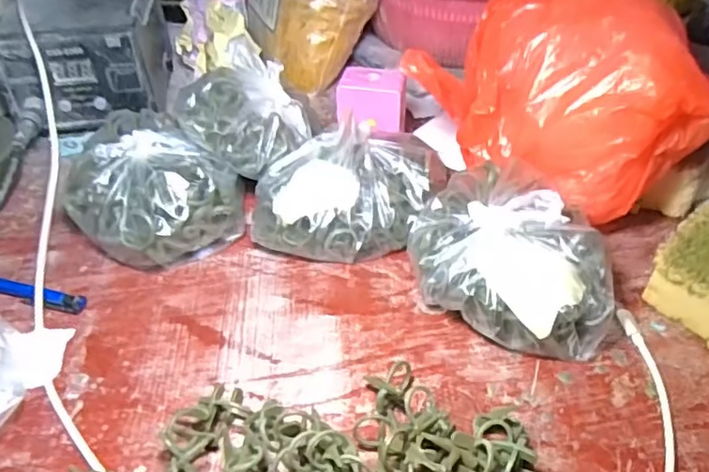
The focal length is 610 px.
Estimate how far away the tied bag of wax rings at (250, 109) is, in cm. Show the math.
Endpoints: (229, 46), (310, 138)
Physical span ≈ 8.8 cm
Span in the image = √((310 - 229)² + (138 - 46)²) = 123 px
Depth = focal length · physical span / span in the image = 610 · 8.8 / 123 = 43.6 cm
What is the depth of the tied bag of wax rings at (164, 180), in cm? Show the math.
Endpoints: (94, 132), (228, 243)
Physical span ≈ 12.1 cm
Span in the image = √((228 - 94)² + (243 - 132)²) = 174 px
Depth = focal length · physical span / span in the image = 610 · 12.1 / 174 = 42.4 cm
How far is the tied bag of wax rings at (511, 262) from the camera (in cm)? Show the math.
Endpoints: (414, 217), (614, 326)
Physical span ≈ 14.4 cm
Span in the image = √((614 - 414)² + (326 - 217)²) = 228 px
Depth = focal length · physical span / span in the image = 610 · 14.4 / 228 = 38.5 cm
